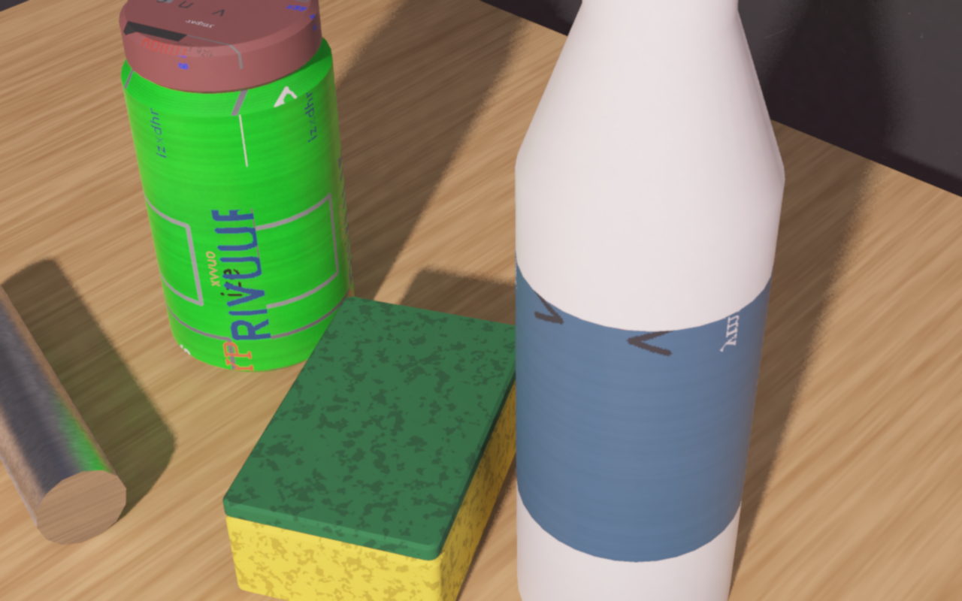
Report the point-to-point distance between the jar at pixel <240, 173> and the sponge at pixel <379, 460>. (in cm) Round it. 10
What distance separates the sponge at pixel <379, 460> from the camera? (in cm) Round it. 39
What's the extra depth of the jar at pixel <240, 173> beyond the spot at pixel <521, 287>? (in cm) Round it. 9
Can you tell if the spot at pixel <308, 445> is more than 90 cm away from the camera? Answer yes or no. no
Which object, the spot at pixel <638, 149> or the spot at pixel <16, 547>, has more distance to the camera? spot at pixel <16, 547>
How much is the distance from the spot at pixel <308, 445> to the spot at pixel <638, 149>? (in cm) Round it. 15
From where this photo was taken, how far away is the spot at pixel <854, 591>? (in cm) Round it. 40
